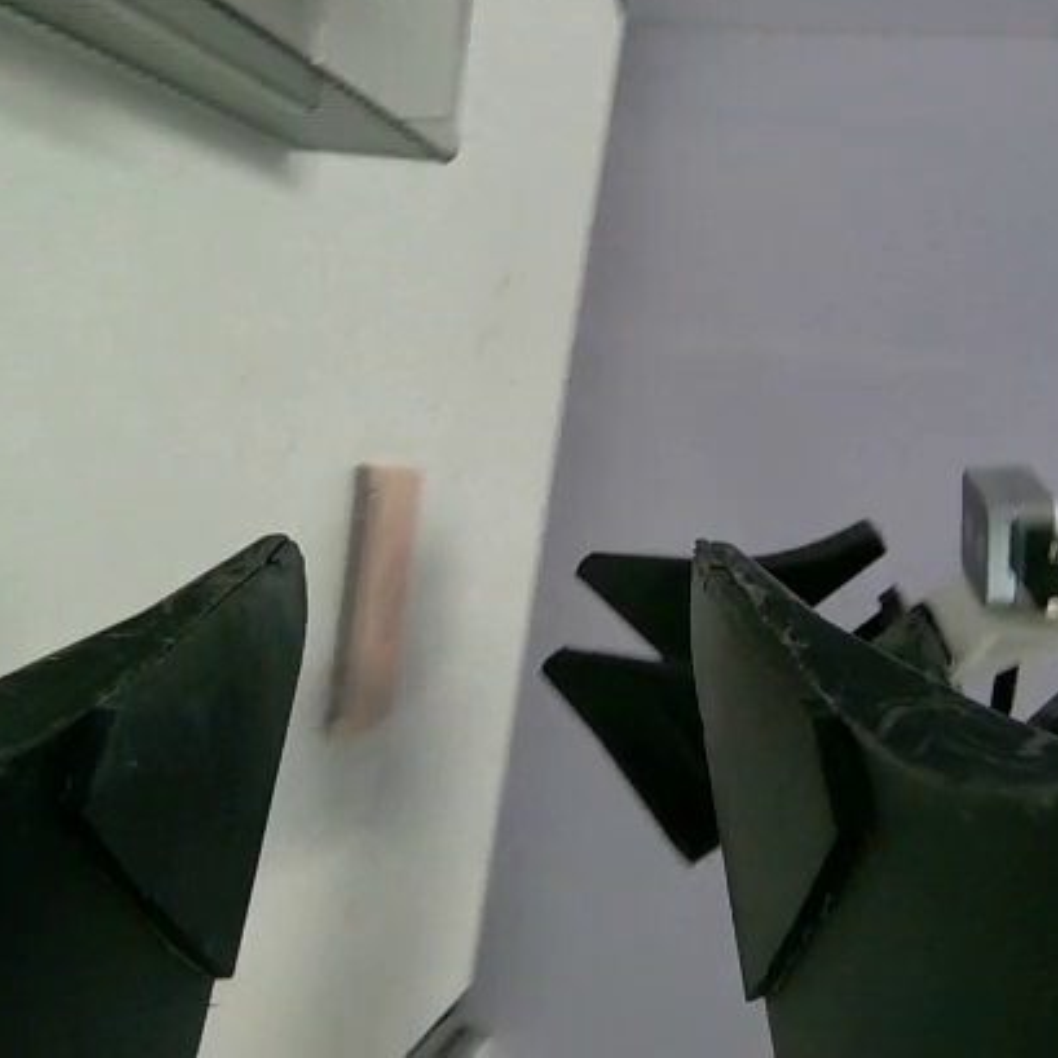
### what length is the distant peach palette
I'd guess 4.1 inches.

